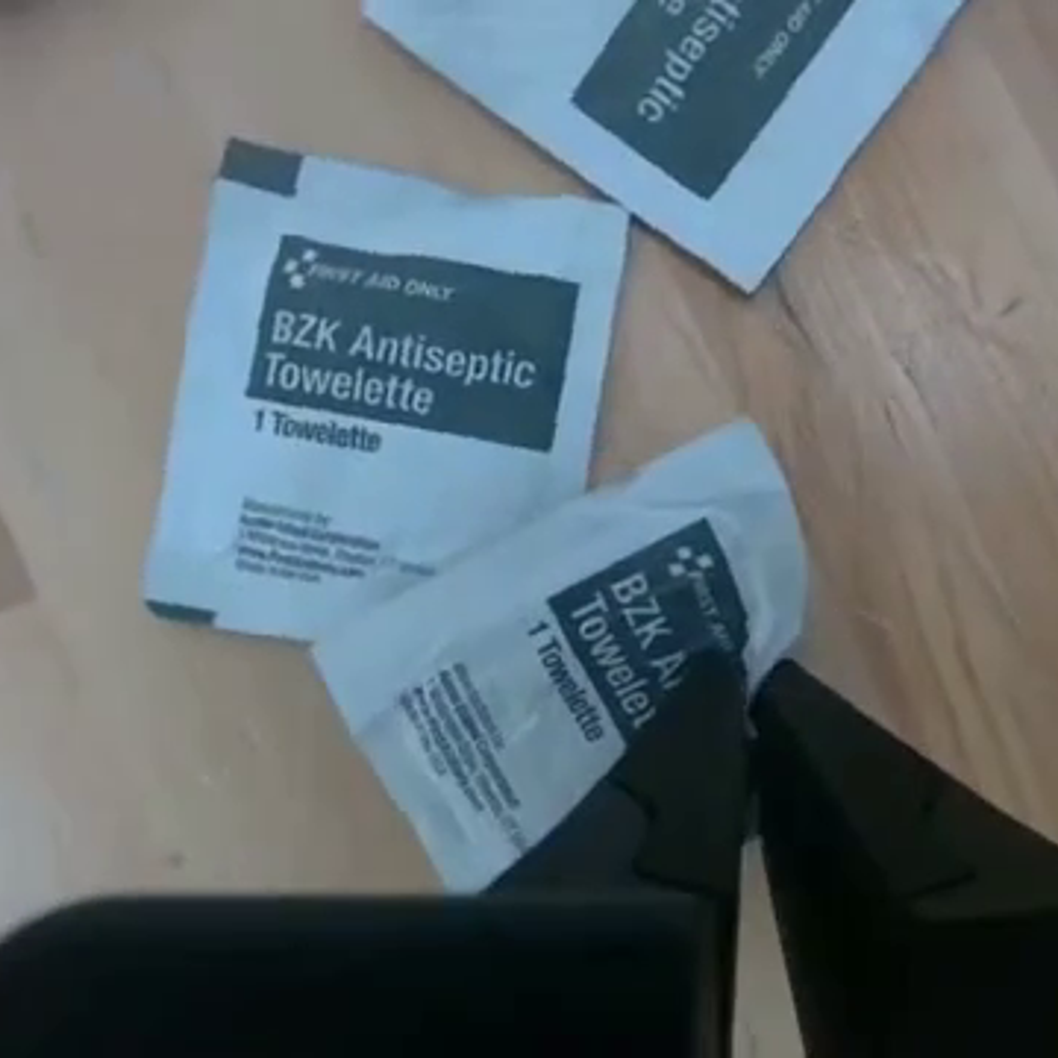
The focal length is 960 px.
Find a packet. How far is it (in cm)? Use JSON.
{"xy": [404, 310], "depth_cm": 8.8}
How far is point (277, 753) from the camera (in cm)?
9.1
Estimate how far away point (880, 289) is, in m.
0.086
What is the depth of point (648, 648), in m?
0.088
